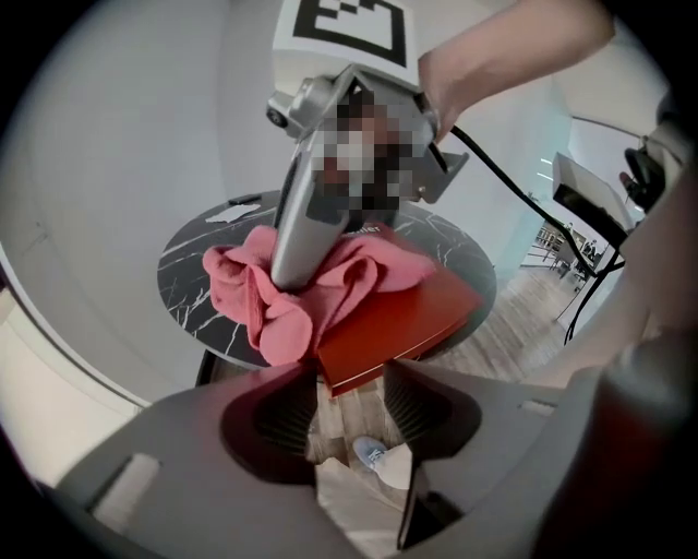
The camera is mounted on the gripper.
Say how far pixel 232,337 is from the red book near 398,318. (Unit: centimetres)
14.2
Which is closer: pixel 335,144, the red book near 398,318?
pixel 335,144
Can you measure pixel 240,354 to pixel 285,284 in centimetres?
7.2
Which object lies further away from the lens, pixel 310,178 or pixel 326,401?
pixel 326,401
